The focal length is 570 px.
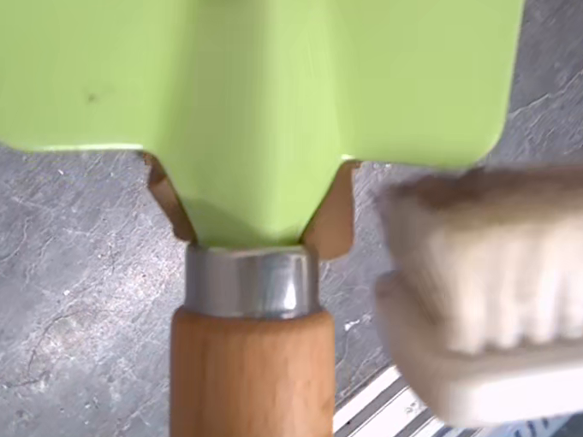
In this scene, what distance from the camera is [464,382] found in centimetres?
7.7

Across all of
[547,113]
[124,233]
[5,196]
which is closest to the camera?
[5,196]

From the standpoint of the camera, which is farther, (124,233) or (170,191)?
(124,233)

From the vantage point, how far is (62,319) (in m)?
0.229

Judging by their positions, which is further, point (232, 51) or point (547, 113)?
point (547, 113)

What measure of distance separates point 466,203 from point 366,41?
0.081 ft

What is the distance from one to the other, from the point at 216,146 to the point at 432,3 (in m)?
0.035

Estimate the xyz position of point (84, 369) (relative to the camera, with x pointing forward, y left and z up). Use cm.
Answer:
(23.8, 8.9, -5.9)

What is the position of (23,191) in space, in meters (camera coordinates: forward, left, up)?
(0.212, 0.103, 0.010)

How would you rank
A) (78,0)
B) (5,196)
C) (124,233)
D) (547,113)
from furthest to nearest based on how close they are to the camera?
(547,113)
(124,233)
(5,196)
(78,0)

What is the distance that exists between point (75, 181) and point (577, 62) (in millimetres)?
271

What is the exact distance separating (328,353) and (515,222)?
2.9 cm

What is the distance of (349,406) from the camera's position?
0.310m

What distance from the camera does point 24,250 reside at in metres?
0.216

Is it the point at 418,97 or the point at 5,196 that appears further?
the point at 5,196

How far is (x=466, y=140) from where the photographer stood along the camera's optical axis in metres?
0.084

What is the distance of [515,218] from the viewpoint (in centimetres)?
7.7

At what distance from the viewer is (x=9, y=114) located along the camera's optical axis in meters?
0.068

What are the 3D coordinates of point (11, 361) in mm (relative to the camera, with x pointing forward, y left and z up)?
(224, 113, -54)

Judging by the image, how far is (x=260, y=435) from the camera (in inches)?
2.69

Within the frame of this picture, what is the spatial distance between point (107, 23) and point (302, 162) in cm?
2.9

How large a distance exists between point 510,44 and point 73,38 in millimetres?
59

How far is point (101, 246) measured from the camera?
230 millimetres
